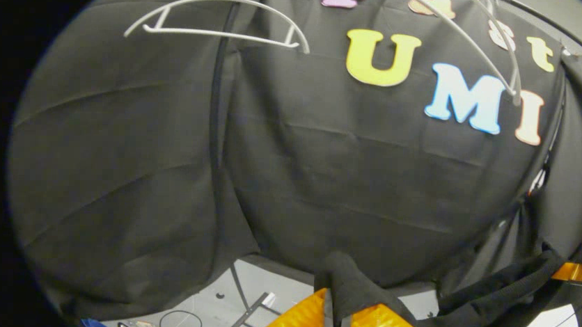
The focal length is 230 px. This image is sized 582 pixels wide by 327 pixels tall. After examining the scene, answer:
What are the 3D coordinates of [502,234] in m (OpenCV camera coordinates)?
(1.194, 0.456, 0.781)

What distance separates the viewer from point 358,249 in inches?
40.06

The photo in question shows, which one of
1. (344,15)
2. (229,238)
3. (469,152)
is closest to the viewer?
(469,152)

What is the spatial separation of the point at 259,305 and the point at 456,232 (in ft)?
3.564

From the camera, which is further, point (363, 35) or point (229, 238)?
point (229, 238)

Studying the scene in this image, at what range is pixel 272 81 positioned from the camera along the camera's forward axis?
980 millimetres

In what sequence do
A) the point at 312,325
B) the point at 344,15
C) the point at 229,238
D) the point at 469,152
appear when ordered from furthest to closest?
the point at 229,238
the point at 344,15
the point at 469,152
the point at 312,325

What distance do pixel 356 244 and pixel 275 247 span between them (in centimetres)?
46.6

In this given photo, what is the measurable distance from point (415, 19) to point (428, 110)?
1.868 ft

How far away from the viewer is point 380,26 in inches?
32.58

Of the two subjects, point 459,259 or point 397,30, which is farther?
point 459,259

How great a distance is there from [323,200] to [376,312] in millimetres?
957

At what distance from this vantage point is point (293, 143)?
1.019m

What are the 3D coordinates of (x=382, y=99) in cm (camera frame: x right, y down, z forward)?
(38.5, -32.7, 87.5)

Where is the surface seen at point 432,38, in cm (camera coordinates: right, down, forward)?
(62.5, -71.1, 74.6)

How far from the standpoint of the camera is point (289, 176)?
1.056 meters

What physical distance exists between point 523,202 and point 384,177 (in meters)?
0.874

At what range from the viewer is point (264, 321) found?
30.92 inches

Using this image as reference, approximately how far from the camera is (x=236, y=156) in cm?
109.8

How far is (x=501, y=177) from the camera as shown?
70.8 cm

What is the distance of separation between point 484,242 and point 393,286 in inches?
25.26

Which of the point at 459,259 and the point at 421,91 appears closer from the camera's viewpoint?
the point at 421,91

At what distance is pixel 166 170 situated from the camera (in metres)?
0.774
